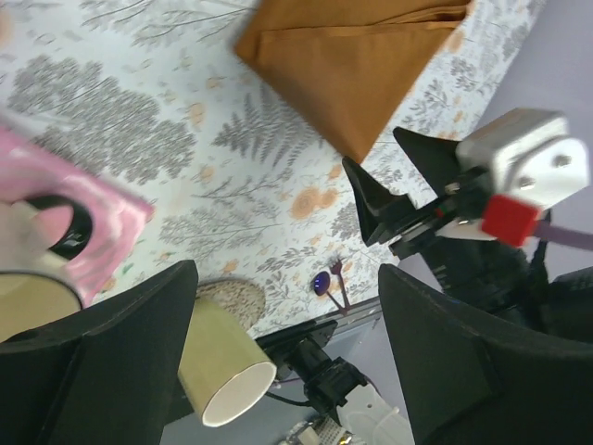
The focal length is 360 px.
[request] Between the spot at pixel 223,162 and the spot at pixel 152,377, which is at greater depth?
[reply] the spot at pixel 223,162
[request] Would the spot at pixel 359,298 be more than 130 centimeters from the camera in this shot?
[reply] no
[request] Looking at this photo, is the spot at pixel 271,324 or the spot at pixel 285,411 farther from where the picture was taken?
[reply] the spot at pixel 285,411
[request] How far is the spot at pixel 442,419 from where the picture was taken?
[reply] 8.8 centimeters
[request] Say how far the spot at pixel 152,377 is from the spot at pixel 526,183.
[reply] 16.7 centimeters
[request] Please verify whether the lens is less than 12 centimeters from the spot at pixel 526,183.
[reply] no
